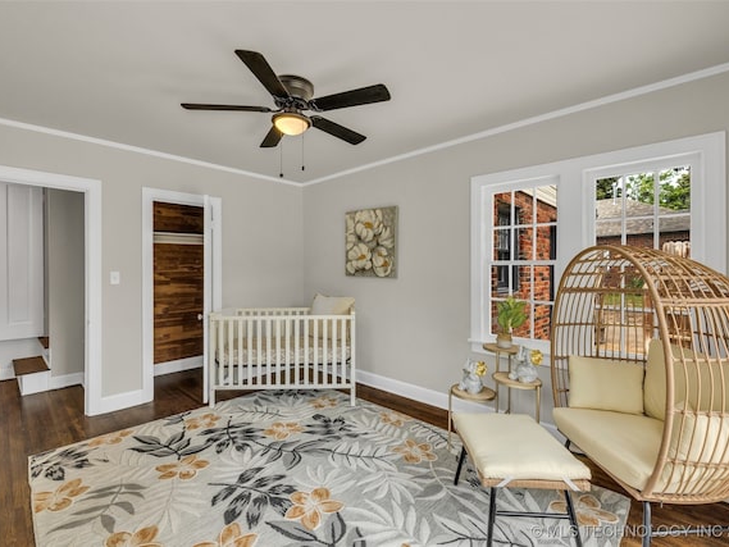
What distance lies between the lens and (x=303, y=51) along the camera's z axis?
1.96 m

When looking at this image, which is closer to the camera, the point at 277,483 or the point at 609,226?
the point at 277,483

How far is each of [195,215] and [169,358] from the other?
189 centimetres

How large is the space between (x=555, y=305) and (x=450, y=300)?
1010 mm

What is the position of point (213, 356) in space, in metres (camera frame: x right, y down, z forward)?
(-1.43, 0.79, 3.45)

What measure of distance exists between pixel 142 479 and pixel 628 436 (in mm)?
2787

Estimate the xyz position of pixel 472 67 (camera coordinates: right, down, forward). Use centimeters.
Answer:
(62, -119, 215)

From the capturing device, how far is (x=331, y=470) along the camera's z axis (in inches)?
93.5

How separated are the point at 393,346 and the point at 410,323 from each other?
0.34 m

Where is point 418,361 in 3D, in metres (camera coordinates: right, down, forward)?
(0.53, 0.88, 3.68)

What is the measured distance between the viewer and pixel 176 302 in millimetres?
4762

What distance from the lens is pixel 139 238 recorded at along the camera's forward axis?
11.5 feet

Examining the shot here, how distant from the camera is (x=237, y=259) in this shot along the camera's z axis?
14.1 feet

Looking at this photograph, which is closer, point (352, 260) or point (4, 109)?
point (4, 109)

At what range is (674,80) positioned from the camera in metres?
2.32

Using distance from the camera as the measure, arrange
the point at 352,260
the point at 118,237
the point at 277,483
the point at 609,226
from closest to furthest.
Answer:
the point at 277,483, the point at 609,226, the point at 118,237, the point at 352,260

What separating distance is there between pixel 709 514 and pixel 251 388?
3.32 m

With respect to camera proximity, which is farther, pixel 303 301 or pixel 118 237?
pixel 303 301

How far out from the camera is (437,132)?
3177 millimetres

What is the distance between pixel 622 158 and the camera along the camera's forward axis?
8.28 ft

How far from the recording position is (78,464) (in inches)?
94.9

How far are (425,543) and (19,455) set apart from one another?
2.82m

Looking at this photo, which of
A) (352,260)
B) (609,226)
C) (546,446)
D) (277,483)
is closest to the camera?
(546,446)
